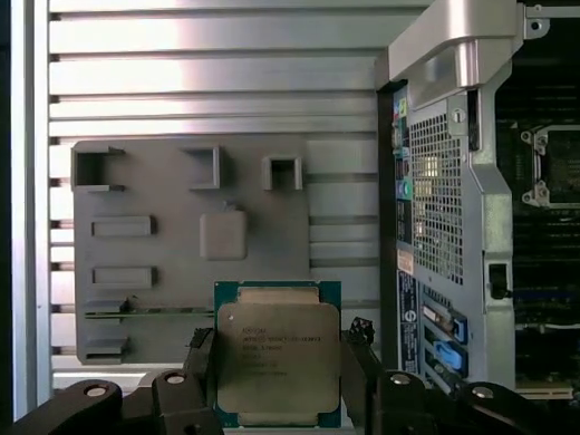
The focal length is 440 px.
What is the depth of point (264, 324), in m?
0.152
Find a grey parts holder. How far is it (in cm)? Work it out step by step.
Pixel: (177, 216)
Edges: (75, 253), (308, 245)
Size in pixels = √((308 − 75)² + (253 − 245)²) = 233 px
Actual size ≈ 21.6 cm
Depth = focal length × actual size / size in pixels = 440 × 21.6 / 233 = 40.8 cm
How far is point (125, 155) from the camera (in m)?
0.413
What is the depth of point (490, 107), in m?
0.263
